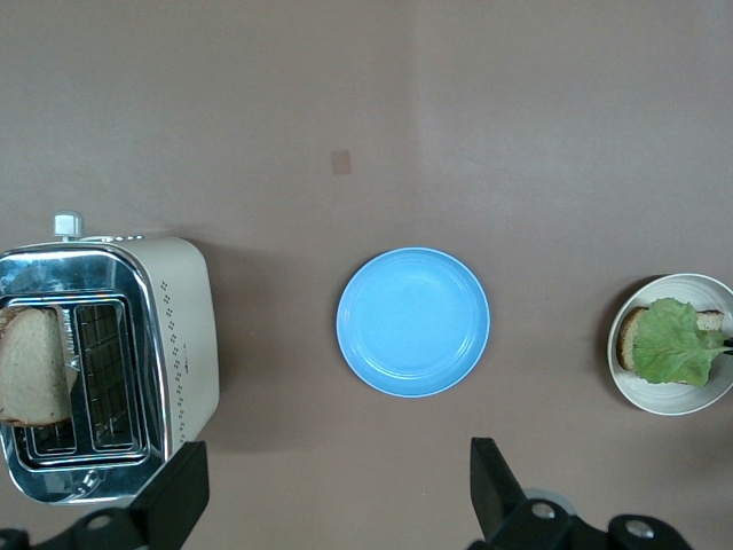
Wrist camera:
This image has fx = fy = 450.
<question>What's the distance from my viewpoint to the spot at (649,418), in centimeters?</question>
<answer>63.2</answer>
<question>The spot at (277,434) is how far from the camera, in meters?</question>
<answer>0.610</answer>
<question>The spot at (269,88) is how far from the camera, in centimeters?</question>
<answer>54.7</answer>
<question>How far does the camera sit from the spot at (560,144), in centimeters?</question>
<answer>57.3</answer>
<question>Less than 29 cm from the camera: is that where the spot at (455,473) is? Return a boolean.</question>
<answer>false</answer>
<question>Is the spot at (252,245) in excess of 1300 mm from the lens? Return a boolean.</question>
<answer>false</answer>
